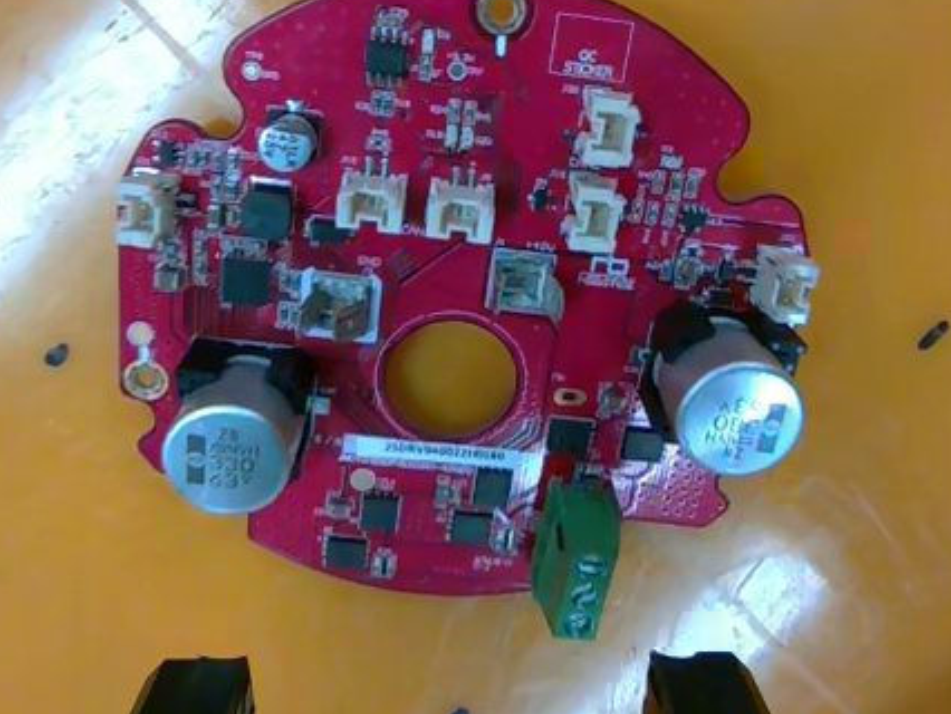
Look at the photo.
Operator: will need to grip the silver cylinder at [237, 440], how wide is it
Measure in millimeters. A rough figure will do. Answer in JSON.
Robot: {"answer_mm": 17}
